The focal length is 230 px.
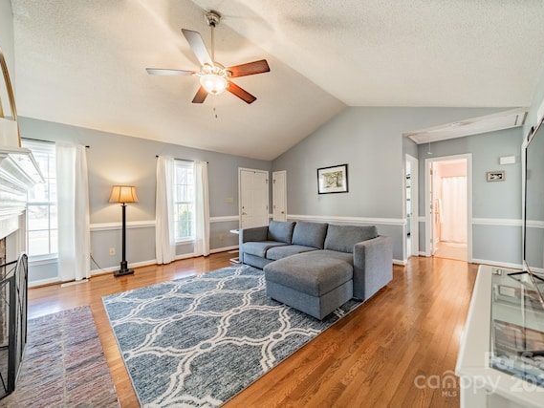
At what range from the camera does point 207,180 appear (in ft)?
16.8

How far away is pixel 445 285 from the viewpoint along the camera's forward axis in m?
3.05

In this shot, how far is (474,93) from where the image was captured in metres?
2.64

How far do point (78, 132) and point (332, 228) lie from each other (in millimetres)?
4193

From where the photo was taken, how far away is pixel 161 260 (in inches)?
173

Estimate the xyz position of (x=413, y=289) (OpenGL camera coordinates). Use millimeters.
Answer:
(1835, -1110, -2926)

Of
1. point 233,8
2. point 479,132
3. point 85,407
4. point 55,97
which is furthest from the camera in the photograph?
point 479,132

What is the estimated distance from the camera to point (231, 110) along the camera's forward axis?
3.94 meters

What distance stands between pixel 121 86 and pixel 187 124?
3.81 feet

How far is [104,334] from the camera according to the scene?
2.11 metres

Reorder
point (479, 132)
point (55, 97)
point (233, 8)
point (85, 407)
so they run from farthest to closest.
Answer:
point (479, 132) → point (55, 97) → point (233, 8) → point (85, 407)

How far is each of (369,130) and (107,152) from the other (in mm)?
4606

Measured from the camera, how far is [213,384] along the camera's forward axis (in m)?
1.49

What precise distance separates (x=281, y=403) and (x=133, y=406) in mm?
870

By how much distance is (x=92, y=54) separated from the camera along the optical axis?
257cm

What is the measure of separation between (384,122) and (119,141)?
4.63m

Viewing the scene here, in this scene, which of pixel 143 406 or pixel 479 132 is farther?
pixel 479 132

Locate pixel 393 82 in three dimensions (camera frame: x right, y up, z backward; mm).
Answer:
(1536, 1535, -2856)

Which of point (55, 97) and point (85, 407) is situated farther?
point (55, 97)

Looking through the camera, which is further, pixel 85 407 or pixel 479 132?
pixel 479 132

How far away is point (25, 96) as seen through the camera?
294 centimetres

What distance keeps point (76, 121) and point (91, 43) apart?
1585mm

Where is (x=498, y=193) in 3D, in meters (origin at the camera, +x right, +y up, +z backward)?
(3.83, 0.18, -3.78)
